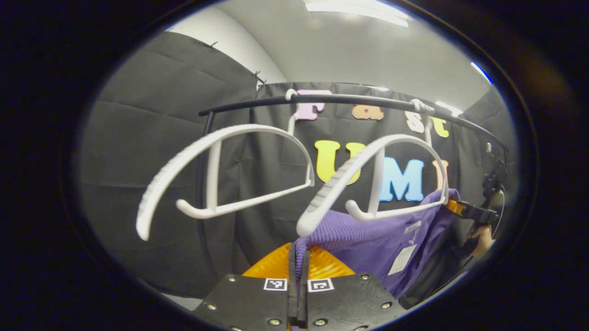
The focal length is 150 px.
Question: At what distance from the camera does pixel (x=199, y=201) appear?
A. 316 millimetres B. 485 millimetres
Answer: A

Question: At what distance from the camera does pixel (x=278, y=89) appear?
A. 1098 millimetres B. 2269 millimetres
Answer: A

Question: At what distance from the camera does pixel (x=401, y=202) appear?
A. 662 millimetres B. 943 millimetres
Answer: A

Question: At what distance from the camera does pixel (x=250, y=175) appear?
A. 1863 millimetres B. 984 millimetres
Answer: B

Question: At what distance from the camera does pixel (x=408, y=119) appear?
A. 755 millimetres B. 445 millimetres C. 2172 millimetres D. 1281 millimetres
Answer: A

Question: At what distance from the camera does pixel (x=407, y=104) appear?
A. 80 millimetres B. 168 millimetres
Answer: B

